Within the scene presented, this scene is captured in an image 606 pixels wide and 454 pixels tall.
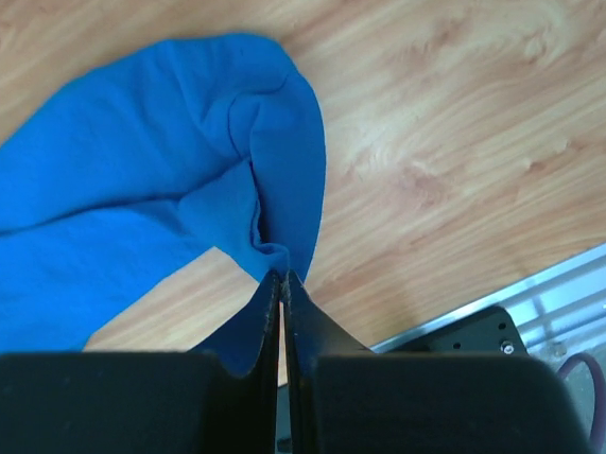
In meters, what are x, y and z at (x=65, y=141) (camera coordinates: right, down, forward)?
(-0.172, -0.062, 0.288)

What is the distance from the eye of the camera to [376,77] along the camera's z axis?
11.54 inches

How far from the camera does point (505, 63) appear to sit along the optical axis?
0.952 ft

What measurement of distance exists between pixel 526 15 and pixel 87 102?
1.006ft

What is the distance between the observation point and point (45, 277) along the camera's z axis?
328 millimetres

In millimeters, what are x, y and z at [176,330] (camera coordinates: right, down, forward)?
(-113, 93, 364)

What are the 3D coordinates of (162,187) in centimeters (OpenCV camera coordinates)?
(-10.6, -3.0, 30.6)

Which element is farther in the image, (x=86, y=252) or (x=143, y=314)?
(x=143, y=314)

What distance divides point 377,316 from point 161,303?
0.617ft

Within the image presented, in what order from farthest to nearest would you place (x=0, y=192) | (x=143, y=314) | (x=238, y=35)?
(x=143, y=314), (x=0, y=192), (x=238, y=35)

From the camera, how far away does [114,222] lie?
309mm

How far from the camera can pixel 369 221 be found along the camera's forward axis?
0.33 meters

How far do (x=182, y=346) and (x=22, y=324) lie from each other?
0.14m

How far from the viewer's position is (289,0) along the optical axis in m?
0.28

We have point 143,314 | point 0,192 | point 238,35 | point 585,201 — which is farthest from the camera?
point 143,314

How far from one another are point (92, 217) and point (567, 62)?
1.188 feet

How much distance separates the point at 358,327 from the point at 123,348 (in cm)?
21.5

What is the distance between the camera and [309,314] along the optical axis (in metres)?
0.10

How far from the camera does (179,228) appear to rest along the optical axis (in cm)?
31.4

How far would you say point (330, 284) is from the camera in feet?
1.14

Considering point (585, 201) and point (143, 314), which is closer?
point (585, 201)

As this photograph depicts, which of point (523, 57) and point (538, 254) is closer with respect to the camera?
point (523, 57)

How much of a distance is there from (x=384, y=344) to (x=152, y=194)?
0.772 feet
